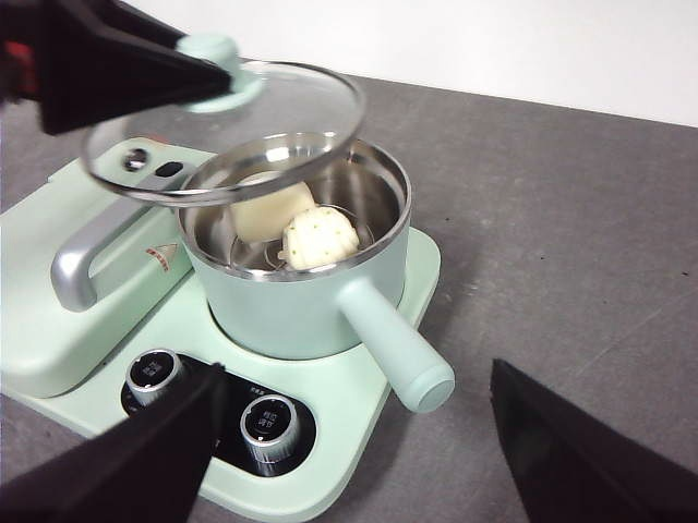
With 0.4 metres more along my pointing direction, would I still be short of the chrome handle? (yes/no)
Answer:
no
